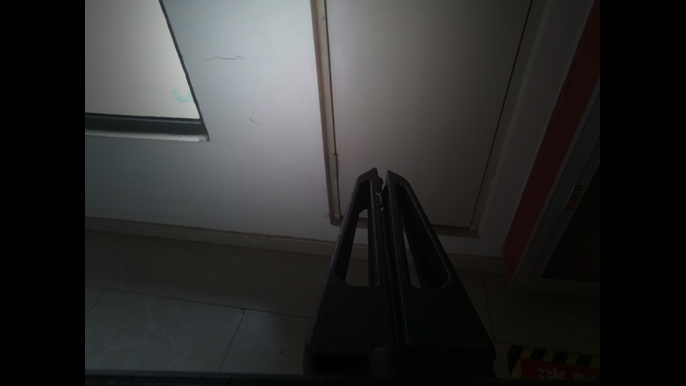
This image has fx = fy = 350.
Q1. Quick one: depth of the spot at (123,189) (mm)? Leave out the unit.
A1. 1416

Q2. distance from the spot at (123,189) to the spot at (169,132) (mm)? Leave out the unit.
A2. 388

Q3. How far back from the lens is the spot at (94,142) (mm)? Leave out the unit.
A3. 1287

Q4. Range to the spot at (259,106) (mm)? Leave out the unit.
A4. 1077

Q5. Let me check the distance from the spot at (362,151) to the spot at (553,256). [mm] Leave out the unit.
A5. 662

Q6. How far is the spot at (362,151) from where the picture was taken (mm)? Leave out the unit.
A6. 1151

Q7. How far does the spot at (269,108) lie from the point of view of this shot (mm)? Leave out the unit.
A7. 1077

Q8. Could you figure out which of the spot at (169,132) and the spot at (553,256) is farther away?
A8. spot at (169,132)

